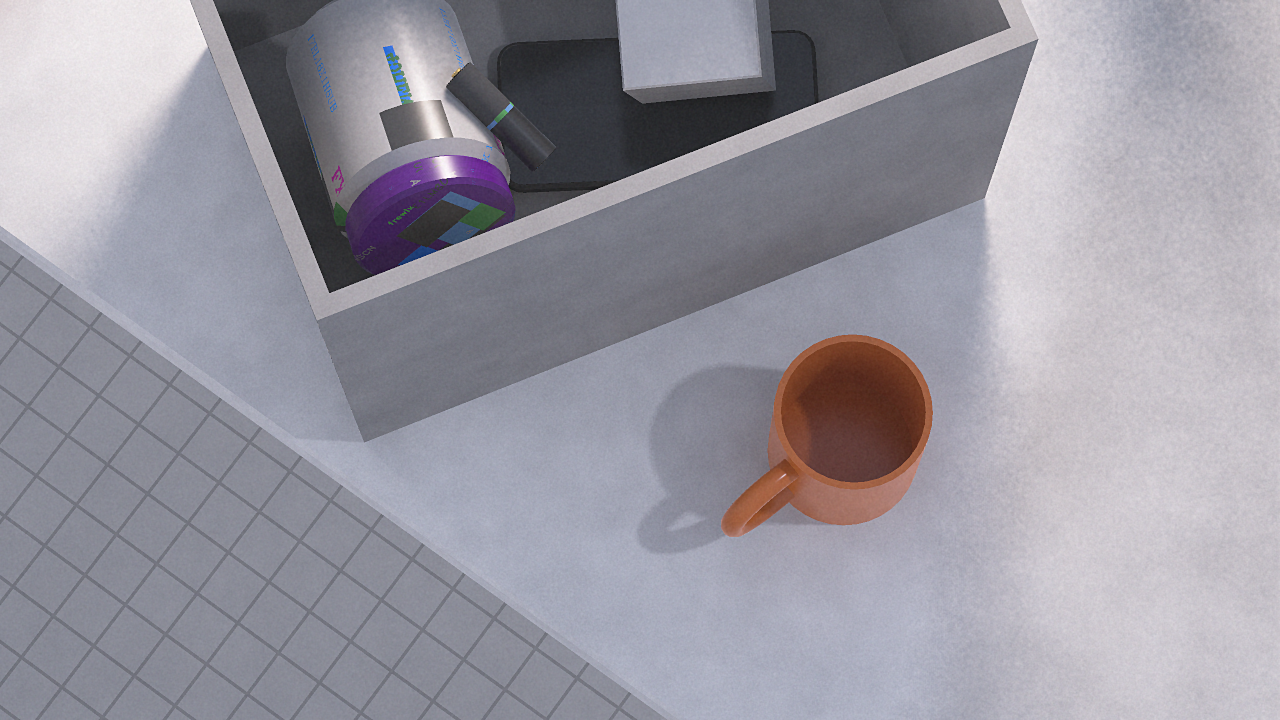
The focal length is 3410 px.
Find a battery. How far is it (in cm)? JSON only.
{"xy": [500, 116], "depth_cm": 138.8}
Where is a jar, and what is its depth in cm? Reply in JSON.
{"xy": [396, 129], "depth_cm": 137.8}
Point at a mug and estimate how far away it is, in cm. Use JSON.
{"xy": [840, 435], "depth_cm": 150.9}
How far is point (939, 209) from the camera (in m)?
1.525
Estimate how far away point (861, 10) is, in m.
1.557
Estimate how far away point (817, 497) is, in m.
1.459
